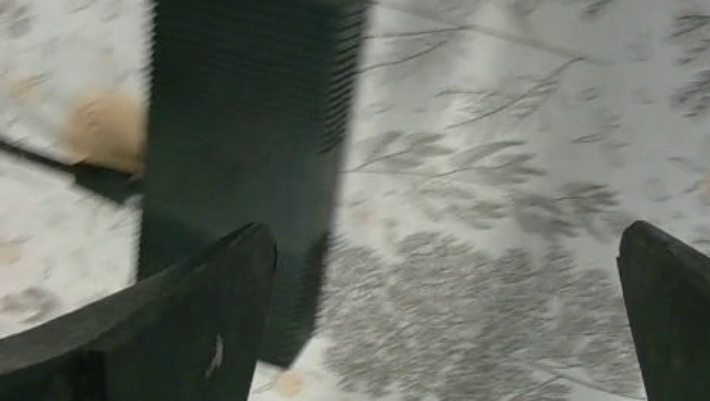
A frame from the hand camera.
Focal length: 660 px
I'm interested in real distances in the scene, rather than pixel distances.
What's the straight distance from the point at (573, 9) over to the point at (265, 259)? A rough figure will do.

About 0.13 meters

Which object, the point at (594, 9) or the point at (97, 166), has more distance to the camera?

The point at (97, 166)

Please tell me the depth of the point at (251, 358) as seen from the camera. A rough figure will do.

About 0.14 meters

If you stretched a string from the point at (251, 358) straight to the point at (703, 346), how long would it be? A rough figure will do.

About 0.08 meters

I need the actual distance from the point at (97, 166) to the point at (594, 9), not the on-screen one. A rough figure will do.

About 0.20 meters

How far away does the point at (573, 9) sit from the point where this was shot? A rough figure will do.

About 0.21 meters

